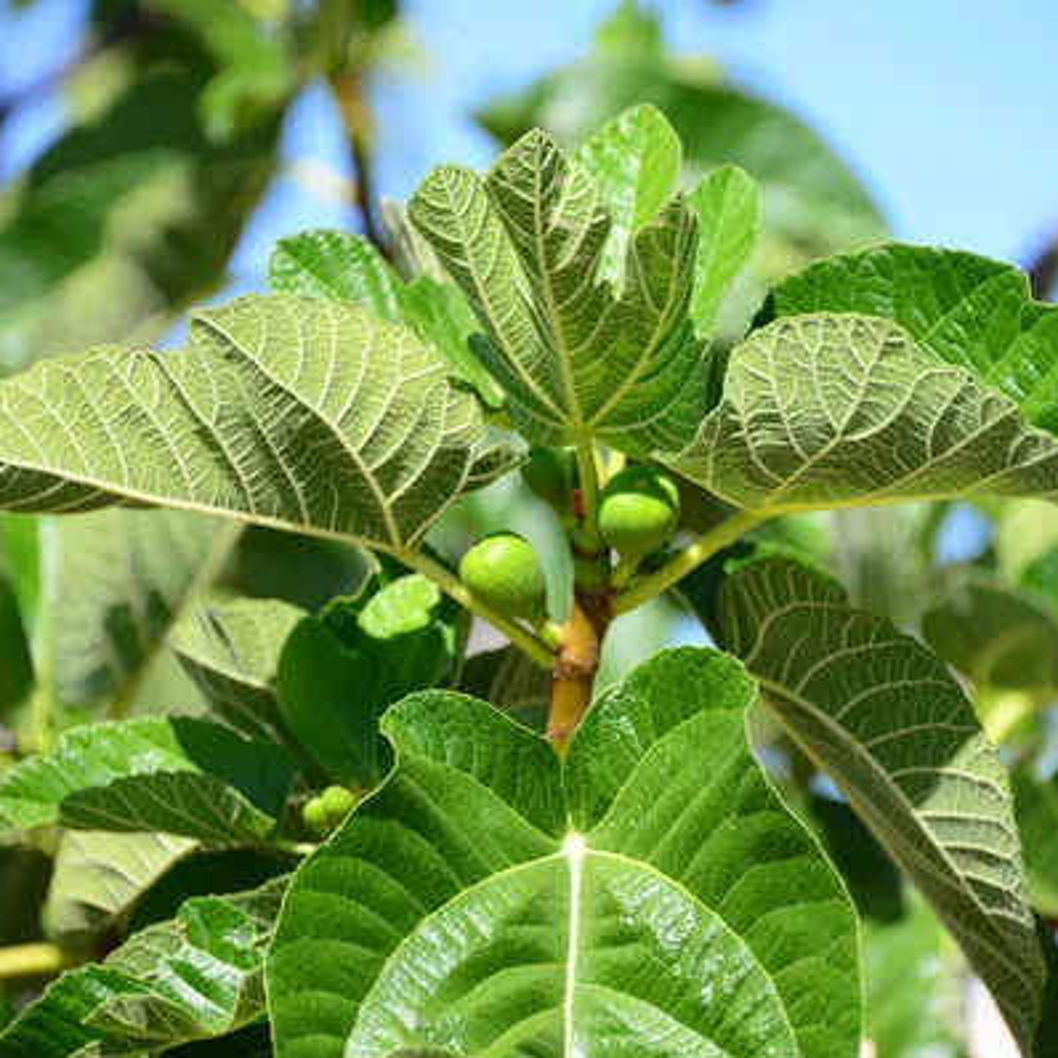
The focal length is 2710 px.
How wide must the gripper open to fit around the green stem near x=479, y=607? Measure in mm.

3 millimeters.

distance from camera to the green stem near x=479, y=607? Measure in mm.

667 millimeters.

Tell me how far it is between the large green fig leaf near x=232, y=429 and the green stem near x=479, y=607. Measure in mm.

77 millimeters.

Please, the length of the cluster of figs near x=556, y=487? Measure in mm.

55 millimeters.

